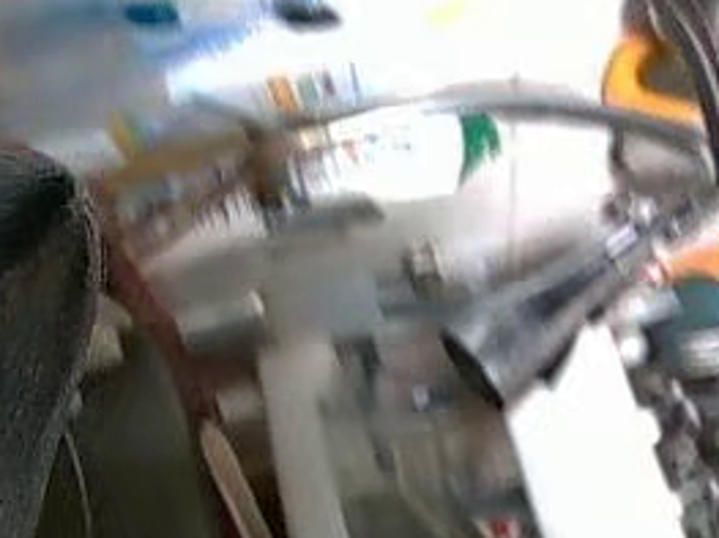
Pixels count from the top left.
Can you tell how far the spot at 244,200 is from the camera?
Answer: 0.709 m
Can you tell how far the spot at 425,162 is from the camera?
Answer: 0.672 m
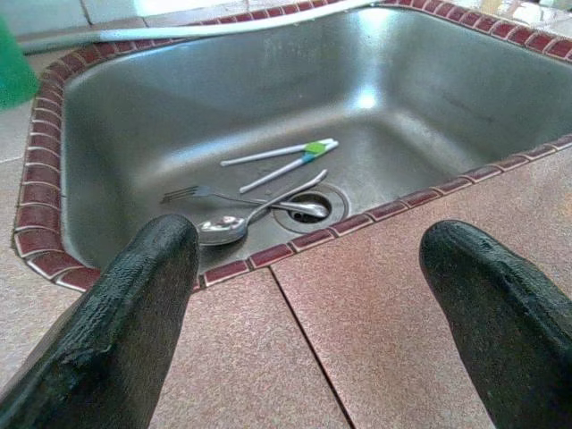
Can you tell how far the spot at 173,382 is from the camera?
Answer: 0.114 m
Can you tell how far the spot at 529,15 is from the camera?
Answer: 0.354 m
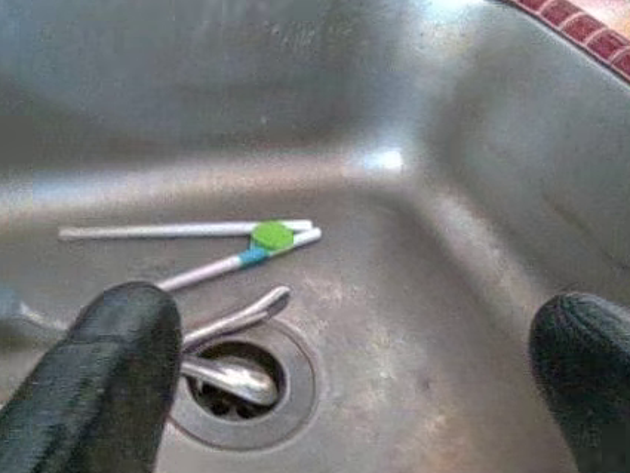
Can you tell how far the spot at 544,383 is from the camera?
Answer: 0.097 m
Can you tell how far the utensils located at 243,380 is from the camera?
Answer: 0.298 m
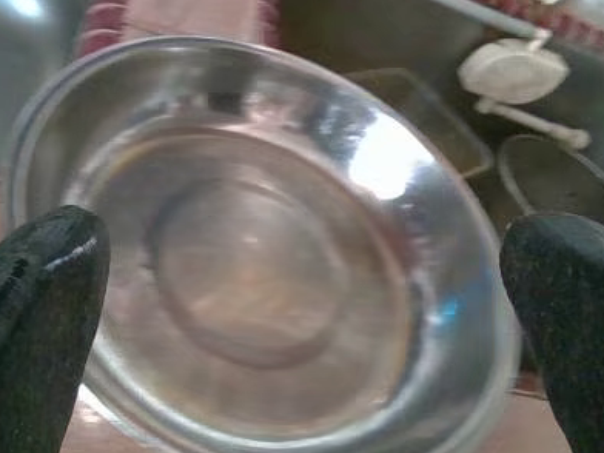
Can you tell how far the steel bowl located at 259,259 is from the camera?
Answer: 0.210 m
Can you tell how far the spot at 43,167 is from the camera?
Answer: 0.157 m
